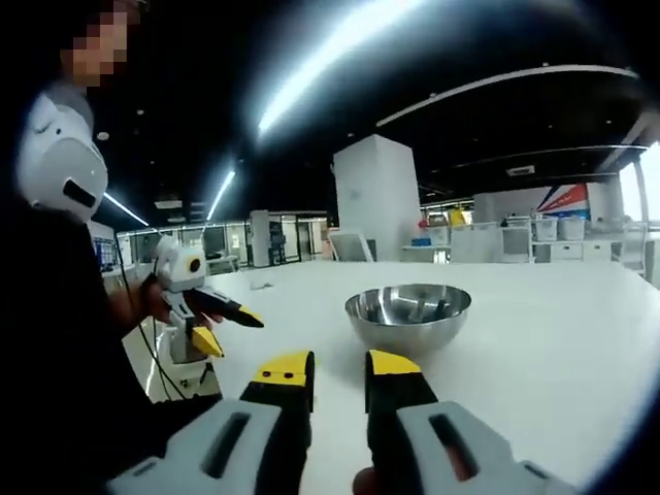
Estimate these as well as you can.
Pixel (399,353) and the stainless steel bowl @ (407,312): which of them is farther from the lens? The stainless steel bowl @ (407,312), I'd say.
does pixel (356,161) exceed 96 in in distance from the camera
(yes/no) Yes
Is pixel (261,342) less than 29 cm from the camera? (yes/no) No
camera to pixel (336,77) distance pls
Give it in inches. 78.2 in.
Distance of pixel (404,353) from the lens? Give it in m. Estimated at 0.255 m.
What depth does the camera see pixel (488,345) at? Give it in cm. Roughly 26.9 cm.
